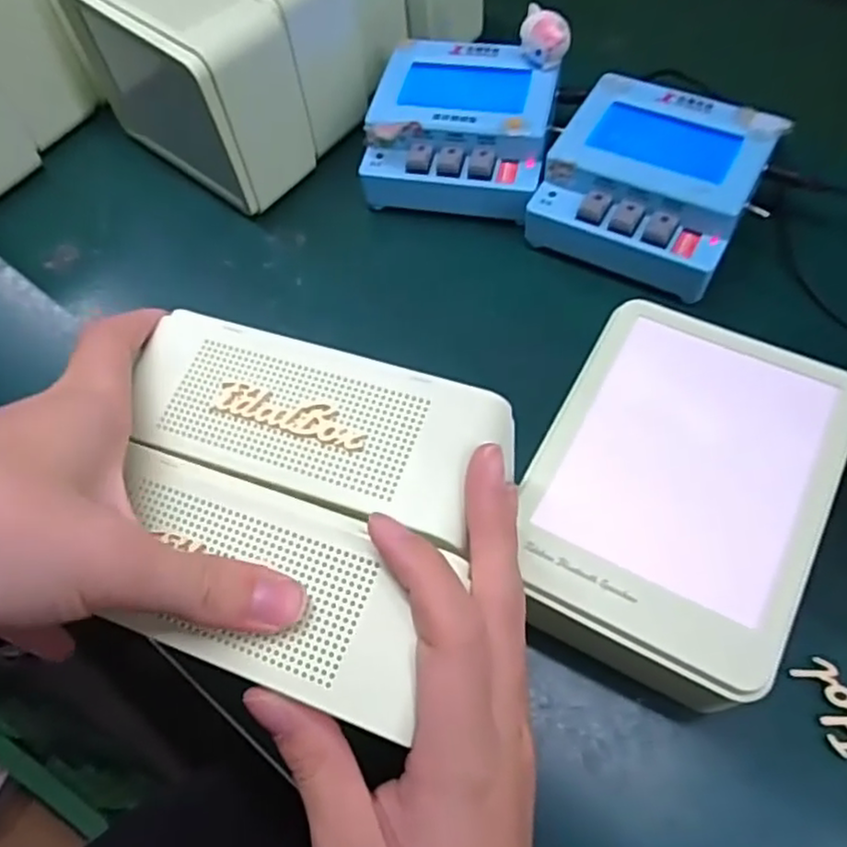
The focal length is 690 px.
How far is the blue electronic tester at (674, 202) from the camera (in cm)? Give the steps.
Edges: (552, 143), (744, 213)
True size: about 10.9 cm
Apparent size = sqrt((744 - 552)^2 + (213 - 143)^2) = 204 px
Distance from the camera = focal length * true size / apparent size = 690 * 10.9 / 204 = 36.9 cm
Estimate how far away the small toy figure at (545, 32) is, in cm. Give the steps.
Edges: (545, 8), (545, 69)
True size: about 3.4 cm
Apparent size = 69 - 8 = 61 px
Distance from the camera = focal length * true size / apparent size = 690 * 3.4 / 61 = 38.5 cm
